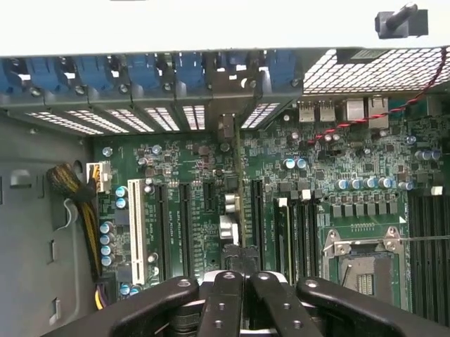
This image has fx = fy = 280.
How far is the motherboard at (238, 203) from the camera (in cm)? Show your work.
Physical size ≈ 27.7 cm
Edge pixels: (99, 201), (411, 207)
Size in pixels = sqrt((411 - 99)^2 + (207 - 201)^2) = 312 px
Distance from the camera = focal length * physical size / size in pixels = 280 * 27.7 / 312 = 24.9 cm
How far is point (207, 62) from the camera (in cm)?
12.7
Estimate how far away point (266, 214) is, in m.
0.242
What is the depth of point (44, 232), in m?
0.171
